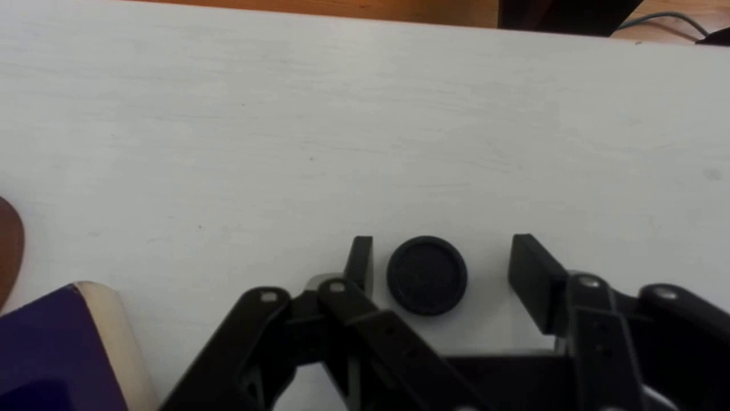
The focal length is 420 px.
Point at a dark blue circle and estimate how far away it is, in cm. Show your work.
Position in the image: (426, 275)
Endpoints: (386, 275), (467, 275)
Size in the image = 467 - 386 = 81 px
Real size ≈ 3.1 cm
Distance from the camera = focal length · real size / size in the image = 420 · 3.1 / 81 = 16.1 cm
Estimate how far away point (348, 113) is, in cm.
18.5
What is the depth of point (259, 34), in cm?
19.3
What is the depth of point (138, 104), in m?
0.18
